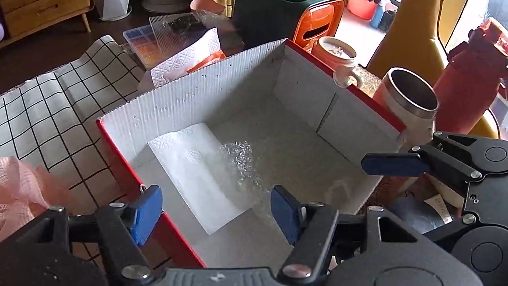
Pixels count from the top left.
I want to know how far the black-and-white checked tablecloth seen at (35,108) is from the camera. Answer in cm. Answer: Roughly 37.0 cm from the viewpoint.
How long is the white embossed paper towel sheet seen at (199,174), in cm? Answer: It measures roughly 12.1 cm.
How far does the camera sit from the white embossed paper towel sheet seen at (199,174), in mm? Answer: It's roughly 298 mm from the lens.
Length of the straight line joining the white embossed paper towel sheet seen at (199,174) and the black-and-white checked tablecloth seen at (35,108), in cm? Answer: The distance is about 29.0 cm.
